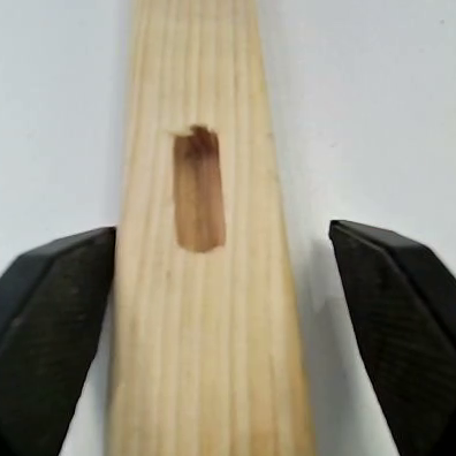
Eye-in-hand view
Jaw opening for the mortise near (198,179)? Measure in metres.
0.012 metres.
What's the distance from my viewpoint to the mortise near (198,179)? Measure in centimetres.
9.1 centimetres.
